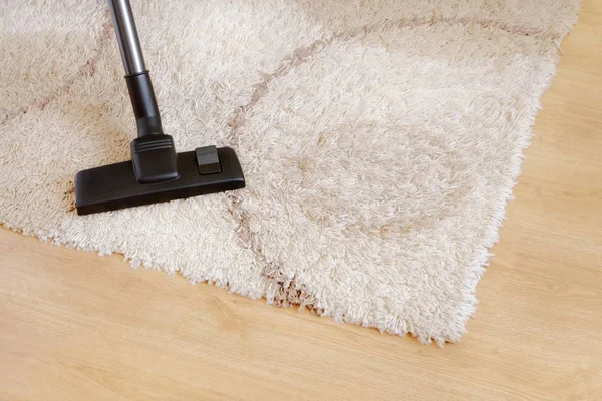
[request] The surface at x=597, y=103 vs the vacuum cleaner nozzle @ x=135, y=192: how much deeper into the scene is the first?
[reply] ~0.8 feet
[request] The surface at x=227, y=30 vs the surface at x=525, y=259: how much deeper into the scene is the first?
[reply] ~1.3 feet
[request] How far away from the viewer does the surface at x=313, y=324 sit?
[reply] ~4.4 feet
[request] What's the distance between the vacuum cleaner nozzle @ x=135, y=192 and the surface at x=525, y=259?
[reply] ~2.0 feet
